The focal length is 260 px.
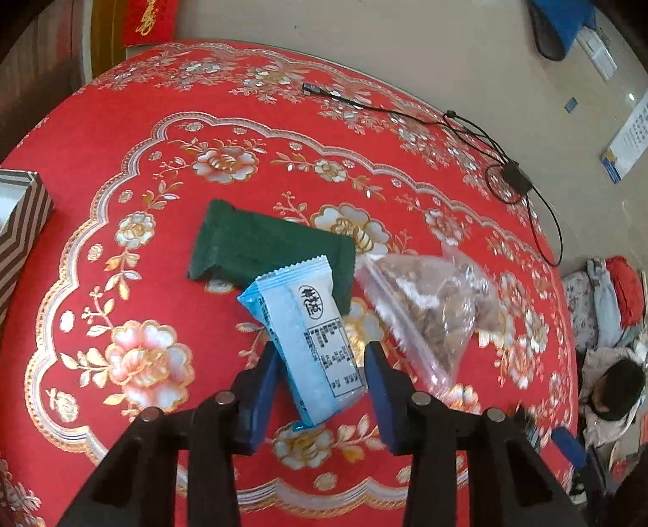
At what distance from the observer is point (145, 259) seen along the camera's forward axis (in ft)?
0.401

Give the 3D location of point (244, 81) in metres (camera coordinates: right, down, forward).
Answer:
(-0.097, -0.227, 0.250)

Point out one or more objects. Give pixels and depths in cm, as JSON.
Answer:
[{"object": "dark green packet", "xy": [258, 249], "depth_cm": 13.7}, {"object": "light blue snack packet", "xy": [309, 333], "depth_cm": 10.9}]

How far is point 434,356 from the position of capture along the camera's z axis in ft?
0.414

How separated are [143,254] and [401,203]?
20.6cm

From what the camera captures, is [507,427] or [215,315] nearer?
[507,427]

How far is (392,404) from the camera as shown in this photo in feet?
0.243

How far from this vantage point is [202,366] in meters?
0.109

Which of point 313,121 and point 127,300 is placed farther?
point 313,121

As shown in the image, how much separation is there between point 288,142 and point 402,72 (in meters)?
0.385

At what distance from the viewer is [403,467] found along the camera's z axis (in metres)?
0.113

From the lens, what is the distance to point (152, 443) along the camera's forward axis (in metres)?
0.048

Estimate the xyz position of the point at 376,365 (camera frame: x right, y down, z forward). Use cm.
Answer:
(2.1, 4.1, 9.6)

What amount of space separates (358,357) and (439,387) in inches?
1.98

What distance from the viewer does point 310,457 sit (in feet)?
0.340

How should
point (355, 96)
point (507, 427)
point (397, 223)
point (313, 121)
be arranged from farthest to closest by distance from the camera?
point (355, 96)
point (313, 121)
point (397, 223)
point (507, 427)

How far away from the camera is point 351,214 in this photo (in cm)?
19.1

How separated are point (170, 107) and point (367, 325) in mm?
270
